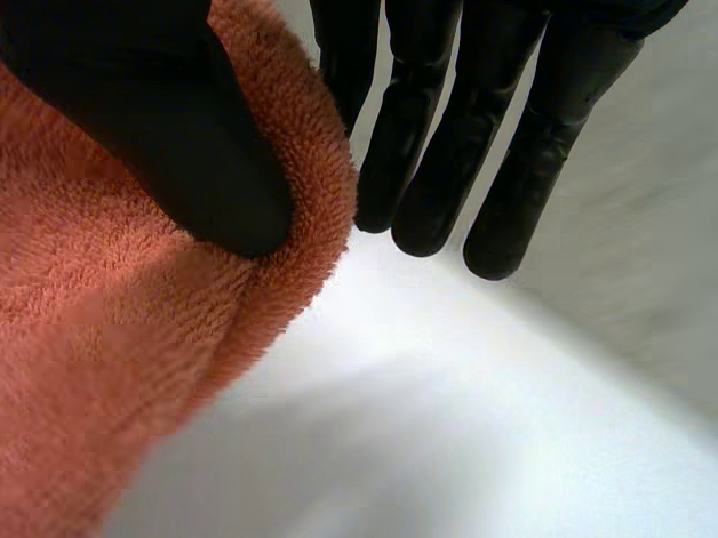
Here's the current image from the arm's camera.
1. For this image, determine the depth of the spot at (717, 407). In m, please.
approx. 0.427 m
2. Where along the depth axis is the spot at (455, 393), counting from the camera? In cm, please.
approx. 32.5 cm
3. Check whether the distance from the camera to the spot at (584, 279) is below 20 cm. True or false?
false
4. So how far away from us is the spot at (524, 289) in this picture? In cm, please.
approx. 53.7 cm
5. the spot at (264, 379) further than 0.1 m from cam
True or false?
true
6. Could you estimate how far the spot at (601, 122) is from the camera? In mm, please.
approx. 473 mm
